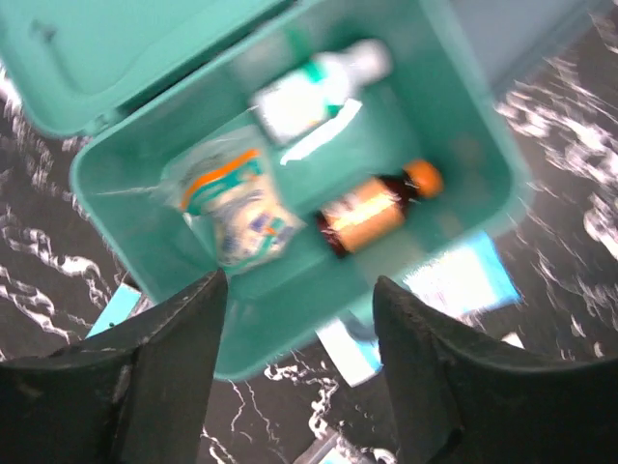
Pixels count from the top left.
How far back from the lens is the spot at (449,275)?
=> ~33.2 cm
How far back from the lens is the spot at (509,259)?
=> ~34.1 cm
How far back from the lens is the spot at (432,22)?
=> ~20.7 cm
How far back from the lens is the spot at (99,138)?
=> ~19.6 cm
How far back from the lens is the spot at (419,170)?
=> ~28.7 cm
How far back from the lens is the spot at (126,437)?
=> ~6.7 cm
